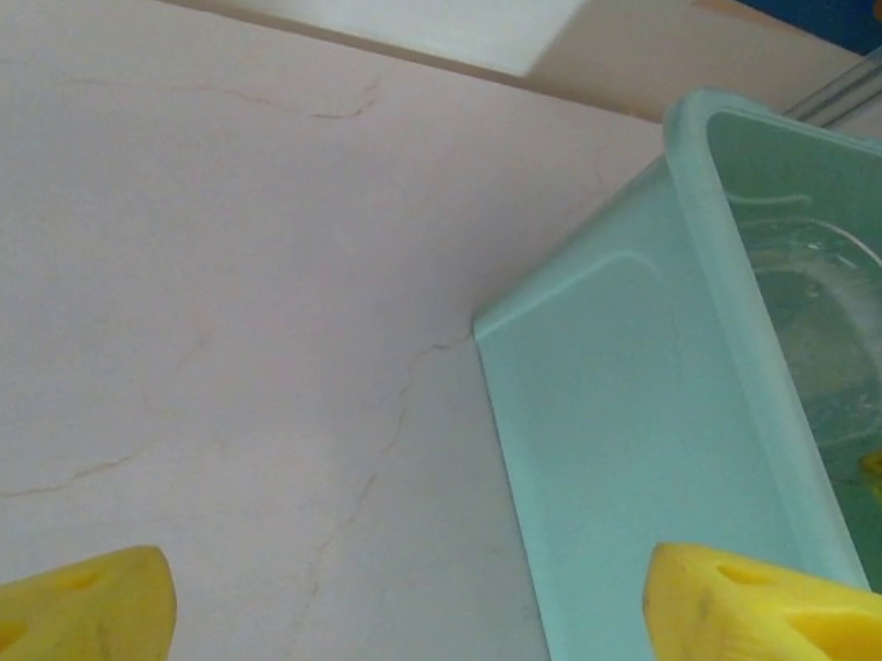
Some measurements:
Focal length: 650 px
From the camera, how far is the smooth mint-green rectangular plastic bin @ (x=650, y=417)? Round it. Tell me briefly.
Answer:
29 centimeters from the camera.
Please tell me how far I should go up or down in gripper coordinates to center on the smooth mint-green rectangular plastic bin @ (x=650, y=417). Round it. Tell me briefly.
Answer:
It's 9 centimeters down in the gripper's frame.
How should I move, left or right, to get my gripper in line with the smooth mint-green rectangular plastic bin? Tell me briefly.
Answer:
Right.
